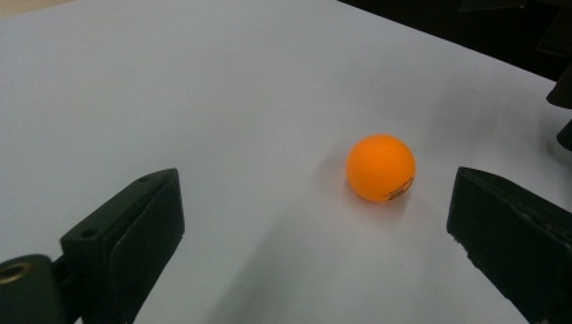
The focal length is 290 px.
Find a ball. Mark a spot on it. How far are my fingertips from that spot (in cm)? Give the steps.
Where the fingertips would meet: pixel (311, 181), depth ≈ 11.4 cm
Ball: pixel (381, 166), depth ≈ 16.0 cm
Ahead = object depth − fingertip depth = 16.0 − 11.4 = 4.6 cm
Right of the fingertips ≈ 4.2 cm
Down from the fingertips ≈ -0.5 cm
Straight-line distance = √(ahead² + right² + down²) = √(4.6² + 4.2² + (-0.5)²) = 6.2 cm
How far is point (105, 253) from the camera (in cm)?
5.8
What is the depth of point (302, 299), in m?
0.145
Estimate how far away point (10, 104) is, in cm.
20.3
